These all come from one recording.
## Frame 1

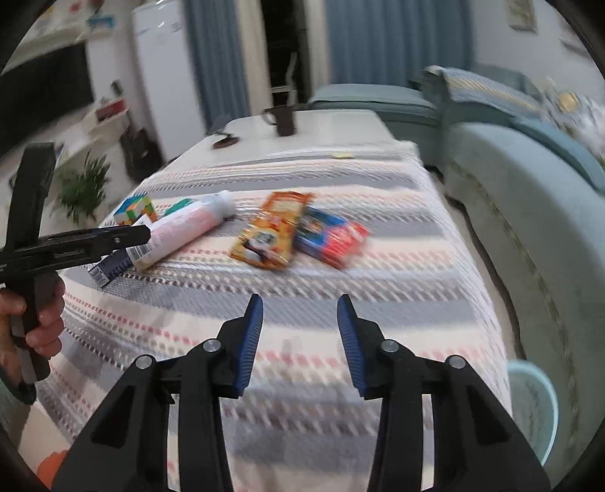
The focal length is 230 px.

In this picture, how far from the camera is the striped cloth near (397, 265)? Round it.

~24 centimetres

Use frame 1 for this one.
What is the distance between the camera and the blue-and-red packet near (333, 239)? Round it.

~25 centimetres

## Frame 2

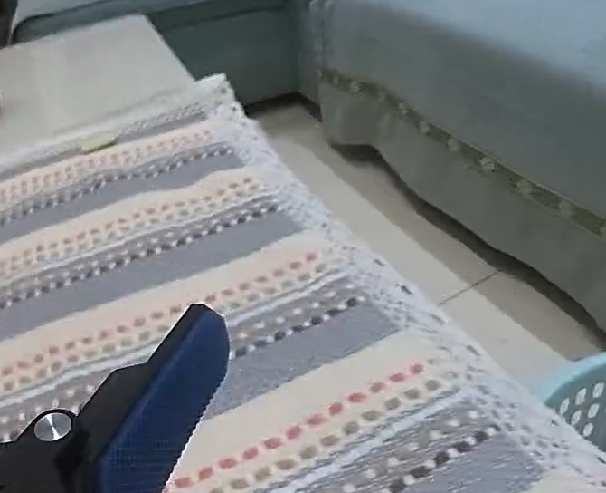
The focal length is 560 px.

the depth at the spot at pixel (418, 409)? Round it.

~28 centimetres

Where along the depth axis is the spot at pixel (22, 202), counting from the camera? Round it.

~50 centimetres

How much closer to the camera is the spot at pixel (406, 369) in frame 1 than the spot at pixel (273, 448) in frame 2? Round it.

21 centimetres

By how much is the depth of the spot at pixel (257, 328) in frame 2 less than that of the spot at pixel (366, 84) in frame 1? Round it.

114 centimetres

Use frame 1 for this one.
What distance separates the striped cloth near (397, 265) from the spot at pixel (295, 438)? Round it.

~20 centimetres

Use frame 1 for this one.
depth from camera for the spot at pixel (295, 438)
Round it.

~13 centimetres

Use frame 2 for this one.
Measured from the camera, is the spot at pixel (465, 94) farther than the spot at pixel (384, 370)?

yes

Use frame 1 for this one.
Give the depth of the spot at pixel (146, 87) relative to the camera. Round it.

~132 centimetres

